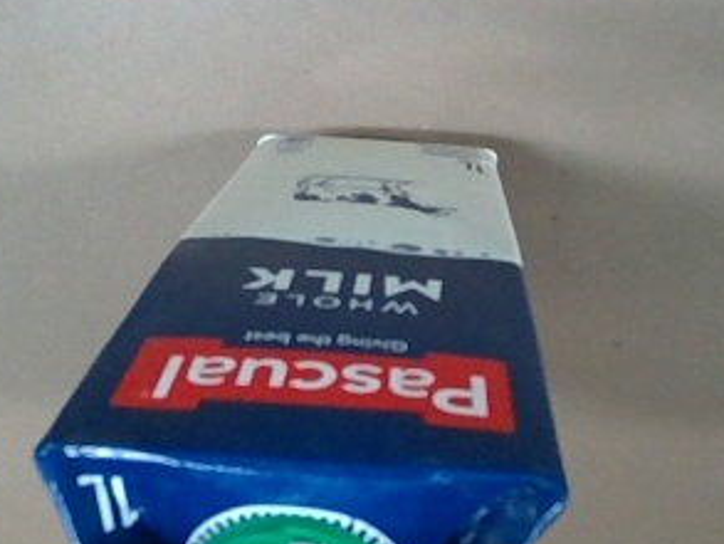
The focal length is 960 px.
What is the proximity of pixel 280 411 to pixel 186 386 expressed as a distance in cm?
1.5

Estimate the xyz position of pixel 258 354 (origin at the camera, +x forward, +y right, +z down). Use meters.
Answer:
(0.150, -0.016, 0.013)

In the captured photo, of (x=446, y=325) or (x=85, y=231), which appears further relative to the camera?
(x=85, y=231)

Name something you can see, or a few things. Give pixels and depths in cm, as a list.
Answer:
- milk [332,344]: 15.5 cm

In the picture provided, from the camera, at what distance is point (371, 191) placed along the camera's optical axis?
9.36 inches

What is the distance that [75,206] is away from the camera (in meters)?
0.358

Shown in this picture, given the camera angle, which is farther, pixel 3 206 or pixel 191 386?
pixel 3 206

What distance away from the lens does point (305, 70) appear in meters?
0.335

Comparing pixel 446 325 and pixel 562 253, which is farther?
pixel 562 253

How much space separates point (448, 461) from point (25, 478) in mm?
314

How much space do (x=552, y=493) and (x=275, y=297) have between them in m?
0.066

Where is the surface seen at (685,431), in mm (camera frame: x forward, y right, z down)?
(361, 121, 60)

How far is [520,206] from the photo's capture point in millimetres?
340

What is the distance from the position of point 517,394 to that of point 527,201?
20.4cm

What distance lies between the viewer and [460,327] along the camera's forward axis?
0.164 m

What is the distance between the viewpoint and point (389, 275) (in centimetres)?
18.5

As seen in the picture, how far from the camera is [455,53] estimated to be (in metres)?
0.328

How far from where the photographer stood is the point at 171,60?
338 millimetres
